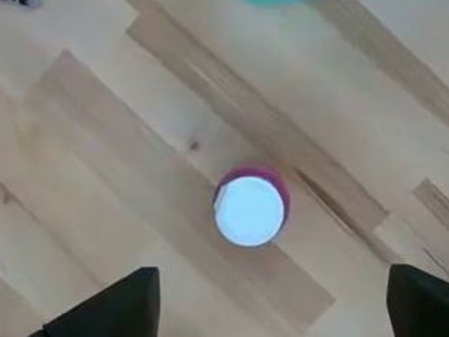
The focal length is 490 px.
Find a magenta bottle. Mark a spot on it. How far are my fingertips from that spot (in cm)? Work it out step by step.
Where the fingertips would meet: at (286, 292), depth: about 10.9 cm
Magenta bottle: at (249, 207), depth: about 18.8 cm
Forward = object depth - fingertip depth = 18.8 - 10.9 = 7.9 cm
Right of the fingertips: about -0.7 cm
Down from the fingertips: about -2.0 cm
Distance = sqrt(forward^2 + right^2 + down^2) = sqrt(7.9^2 + (-0.7)^2 + (-2.0)^2) = 8.2 cm
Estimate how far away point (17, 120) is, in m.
0.291
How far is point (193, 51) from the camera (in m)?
0.280
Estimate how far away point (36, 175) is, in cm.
29.5
